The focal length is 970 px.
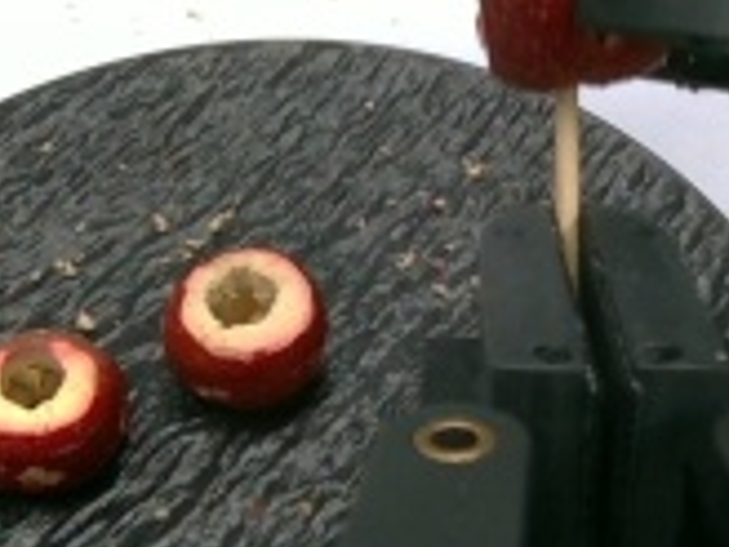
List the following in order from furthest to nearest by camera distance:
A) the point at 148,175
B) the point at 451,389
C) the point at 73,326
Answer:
the point at 148,175
the point at 73,326
the point at 451,389

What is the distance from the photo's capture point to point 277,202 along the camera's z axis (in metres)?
0.223

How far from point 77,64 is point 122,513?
136mm

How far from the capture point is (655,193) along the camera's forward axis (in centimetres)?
21.6

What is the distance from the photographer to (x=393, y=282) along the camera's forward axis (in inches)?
8.37

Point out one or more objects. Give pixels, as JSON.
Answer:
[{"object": "wooden skewer", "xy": [566, 157]}]

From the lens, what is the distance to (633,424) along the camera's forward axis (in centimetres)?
7.4

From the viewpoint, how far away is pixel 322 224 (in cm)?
22.0

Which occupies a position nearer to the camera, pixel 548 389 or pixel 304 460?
pixel 548 389

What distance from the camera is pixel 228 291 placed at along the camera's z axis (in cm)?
19.2

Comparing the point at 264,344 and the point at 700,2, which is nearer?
the point at 700,2

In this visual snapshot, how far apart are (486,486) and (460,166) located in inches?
6.54

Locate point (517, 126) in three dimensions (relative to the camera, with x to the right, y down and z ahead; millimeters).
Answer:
(38, -36, 231)

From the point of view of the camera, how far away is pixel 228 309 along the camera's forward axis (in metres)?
0.190

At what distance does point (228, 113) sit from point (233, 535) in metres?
0.102

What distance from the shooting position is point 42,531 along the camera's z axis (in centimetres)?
17.6

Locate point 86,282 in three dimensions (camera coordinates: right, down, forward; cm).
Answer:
(-5.7, 0.2, 20.7)

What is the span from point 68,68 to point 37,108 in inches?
1.75
